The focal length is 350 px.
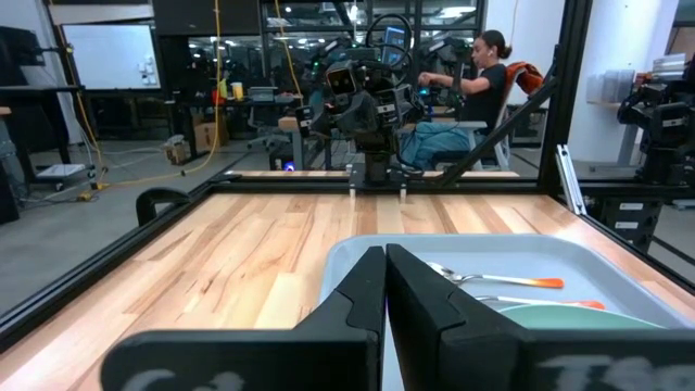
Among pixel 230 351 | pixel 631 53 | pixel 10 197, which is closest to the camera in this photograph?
pixel 230 351

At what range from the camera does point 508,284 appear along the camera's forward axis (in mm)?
437

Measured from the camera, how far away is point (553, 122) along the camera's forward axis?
70.8 cm

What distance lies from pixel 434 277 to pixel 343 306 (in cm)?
2.5

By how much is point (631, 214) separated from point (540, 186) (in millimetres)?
202

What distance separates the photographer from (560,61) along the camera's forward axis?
2.194 feet

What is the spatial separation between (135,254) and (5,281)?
2.469 metres

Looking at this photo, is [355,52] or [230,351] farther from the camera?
[355,52]

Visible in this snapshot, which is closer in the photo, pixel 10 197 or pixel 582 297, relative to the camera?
pixel 582 297

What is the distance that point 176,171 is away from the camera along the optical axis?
14.946ft

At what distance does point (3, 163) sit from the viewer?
3276 mm

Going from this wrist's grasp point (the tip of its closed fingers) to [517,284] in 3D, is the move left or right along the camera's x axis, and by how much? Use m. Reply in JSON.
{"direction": "right", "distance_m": 0.198}

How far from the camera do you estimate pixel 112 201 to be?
3555mm

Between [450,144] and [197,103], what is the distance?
3.359 metres

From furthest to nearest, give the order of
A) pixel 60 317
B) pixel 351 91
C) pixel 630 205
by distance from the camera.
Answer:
pixel 630 205, pixel 351 91, pixel 60 317

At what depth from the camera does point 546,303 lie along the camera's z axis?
37.7 cm

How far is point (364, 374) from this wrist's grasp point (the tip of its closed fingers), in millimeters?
73

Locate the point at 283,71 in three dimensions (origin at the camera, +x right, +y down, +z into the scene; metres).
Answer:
(-0.865, -1.657, 4.542)

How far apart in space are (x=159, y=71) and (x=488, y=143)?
4319 millimetres

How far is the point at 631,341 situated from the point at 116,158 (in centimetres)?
615.5

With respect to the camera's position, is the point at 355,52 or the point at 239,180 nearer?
the point at 355,52

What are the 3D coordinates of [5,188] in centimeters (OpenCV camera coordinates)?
(-302.3, -9.4, 305.3)

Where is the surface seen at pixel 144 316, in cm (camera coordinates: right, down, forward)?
(-22.9, 13.1, 38.9)

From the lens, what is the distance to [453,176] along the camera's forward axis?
0.761 metres

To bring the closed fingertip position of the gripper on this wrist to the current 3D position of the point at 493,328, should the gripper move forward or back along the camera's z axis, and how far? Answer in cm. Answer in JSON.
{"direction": "back", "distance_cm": 5.4}

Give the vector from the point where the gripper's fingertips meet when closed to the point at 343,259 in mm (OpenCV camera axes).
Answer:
(-20, 63, 375)

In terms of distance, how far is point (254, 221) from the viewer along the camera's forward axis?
640 mm
